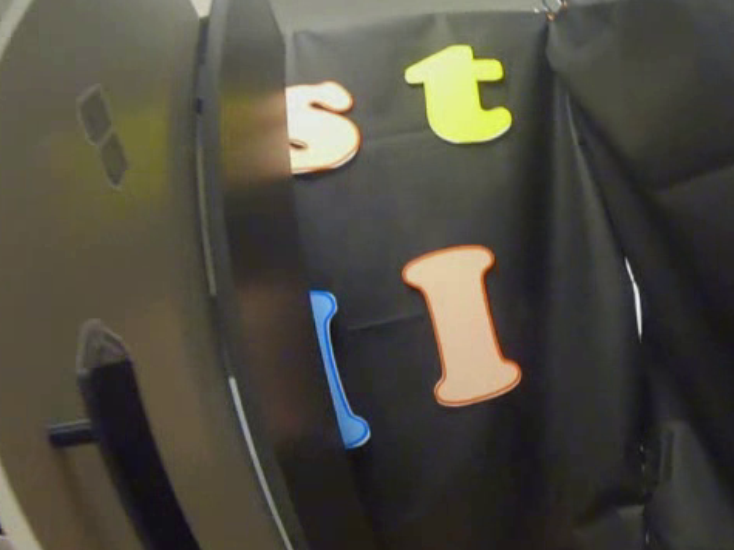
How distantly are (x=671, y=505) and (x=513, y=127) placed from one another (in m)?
0.882

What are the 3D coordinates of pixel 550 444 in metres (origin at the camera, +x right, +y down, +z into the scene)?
(0.337, 0.356, 0.823)

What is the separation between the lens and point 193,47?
34.6 cm

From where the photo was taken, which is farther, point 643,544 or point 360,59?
point 360,59

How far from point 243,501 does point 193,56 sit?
1.214 ft

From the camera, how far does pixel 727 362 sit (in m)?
0.546

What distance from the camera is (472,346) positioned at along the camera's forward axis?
82.1 centimetres

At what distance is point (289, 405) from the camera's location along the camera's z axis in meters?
0.415

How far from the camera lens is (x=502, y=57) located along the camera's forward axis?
36.51 inches

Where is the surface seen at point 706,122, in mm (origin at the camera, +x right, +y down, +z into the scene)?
(371, -226, 457)

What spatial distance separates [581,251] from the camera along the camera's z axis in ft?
2.788

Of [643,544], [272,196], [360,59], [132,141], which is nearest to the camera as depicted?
[132,141]

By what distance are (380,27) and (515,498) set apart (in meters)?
1.116

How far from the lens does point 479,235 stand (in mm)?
859

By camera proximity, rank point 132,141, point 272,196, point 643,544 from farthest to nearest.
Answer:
point 643,544 → point 272,196 → point 132,141

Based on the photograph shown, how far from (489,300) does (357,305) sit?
22.7 centimetres

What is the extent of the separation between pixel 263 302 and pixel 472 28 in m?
0.874

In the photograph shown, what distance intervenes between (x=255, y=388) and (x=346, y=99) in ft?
2.404

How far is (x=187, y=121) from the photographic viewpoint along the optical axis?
0.333 metres

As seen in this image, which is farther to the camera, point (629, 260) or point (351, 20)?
point (351, 20)

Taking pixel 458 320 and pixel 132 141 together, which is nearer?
pixel 132 141

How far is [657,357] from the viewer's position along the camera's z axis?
2.523 ft

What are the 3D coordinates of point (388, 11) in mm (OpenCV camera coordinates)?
(0, -673, 971)
